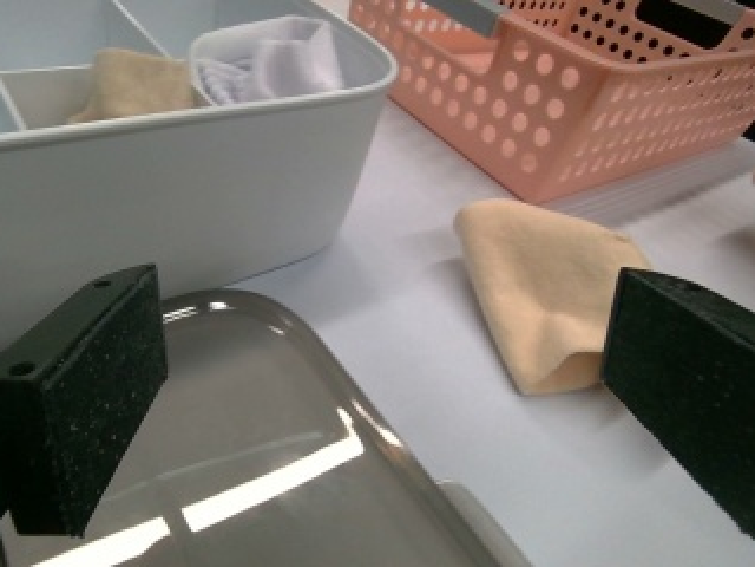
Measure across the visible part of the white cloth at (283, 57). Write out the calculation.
Physical span: about 5.5 cm
Edge pixels: (195, 68), (333, 51)
Apparent span = sqrt((333 - 195)^2 + (68 - 51)^2) = 139 px
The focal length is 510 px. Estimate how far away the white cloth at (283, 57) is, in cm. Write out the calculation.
Distance from the camera = focal length * physical span / apparent span = 510 * 5.5 / 139 = 20.2 cm
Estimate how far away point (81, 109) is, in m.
0.19
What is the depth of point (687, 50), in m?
0.43
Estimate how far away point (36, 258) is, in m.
0.14
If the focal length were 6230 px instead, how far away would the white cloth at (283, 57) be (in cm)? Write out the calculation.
Distance from the camera = focal length * physical span / apparent span = 6230 * 5.5 / 139 = 246.5 cm
